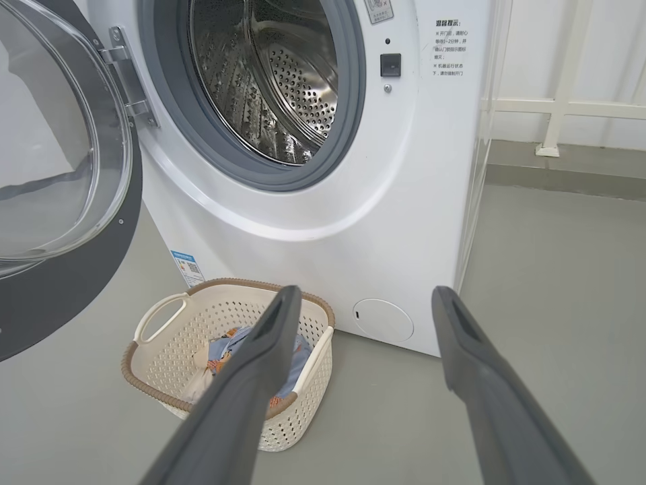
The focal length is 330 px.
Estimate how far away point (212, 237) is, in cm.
60.0
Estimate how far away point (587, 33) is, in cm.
86.7
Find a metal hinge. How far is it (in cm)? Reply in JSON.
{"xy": [128, 81], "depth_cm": 46.3}
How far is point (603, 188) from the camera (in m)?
0.925
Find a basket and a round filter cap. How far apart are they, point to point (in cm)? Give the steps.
Basket: at (153, 364), depth ≈ 50.3 cm
Round filter cap: at (383, 319), depth ≈ 54.8 cm
Difference in the image plane ≈ 35.9 cm
Depth difference = 54.8 - 50.3 = 4.5 cm
Total distance = sqrt(difference in the image plane^2 + depth difference^2) = sqrt(35.9^2 + 4.5^2) = 36.2 cm
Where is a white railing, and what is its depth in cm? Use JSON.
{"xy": [631, 112], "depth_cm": 89.5}
